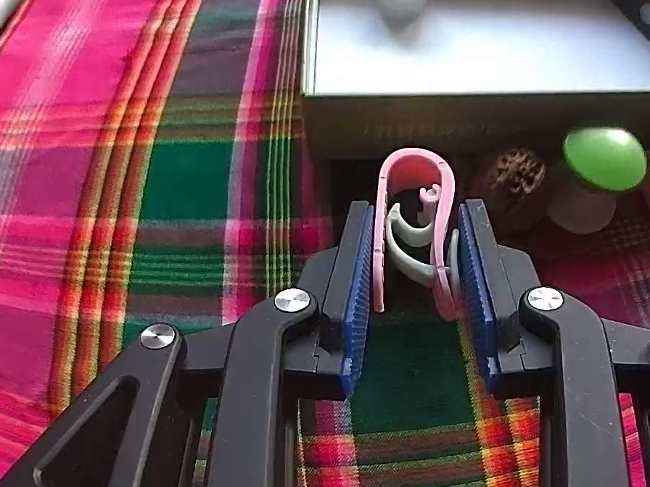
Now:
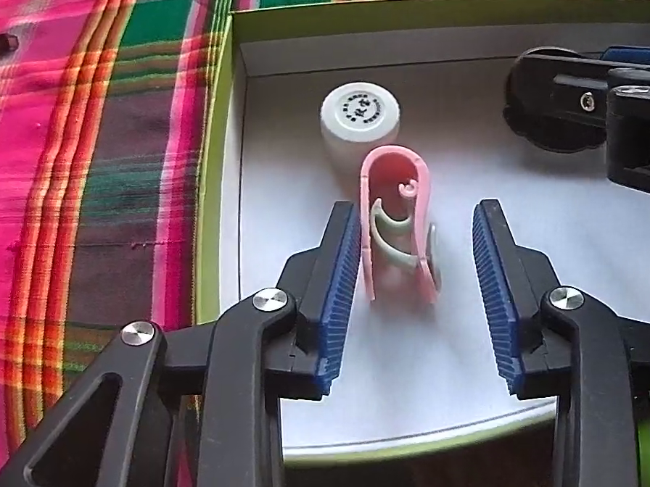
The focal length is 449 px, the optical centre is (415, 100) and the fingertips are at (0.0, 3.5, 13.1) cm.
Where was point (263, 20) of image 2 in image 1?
out of view
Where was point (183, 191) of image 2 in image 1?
[274, 23]
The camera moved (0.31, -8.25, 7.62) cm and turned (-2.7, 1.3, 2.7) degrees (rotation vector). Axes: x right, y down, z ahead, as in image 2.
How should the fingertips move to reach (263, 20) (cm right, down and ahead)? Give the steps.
Match in image 1: out of view, so can't triangulate
Estimated depth ≈ 16.2 cm
Right of the camera ≈ -5.8 cm
Down from the camera ≈ -3.0 cm
From the fingertips = (right, down, depth) - fingertips = (-5.8, -3.0, 16.2) - (0.0, 3.5, 13.1) = (-5.8, -6.5, 3.1) cm
Is that point where the fingertips would close? no
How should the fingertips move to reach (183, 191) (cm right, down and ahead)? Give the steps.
Match in image 1: (274, 23)
Lens distortion: too large to triangulate
Estimated depth ≈ 14.6 cm
Right of the camera ≈ -8.5 cm
Down from the camera ≈ 3.3 cm
From the fingertips = (right, down, depth) - fingertips = (-8.5, 3.3, 14.6) - (0.0, 3.5, 13.1) = (-8.5, -0.2, 1.5) cm
Is that point where the fingertips would close? no
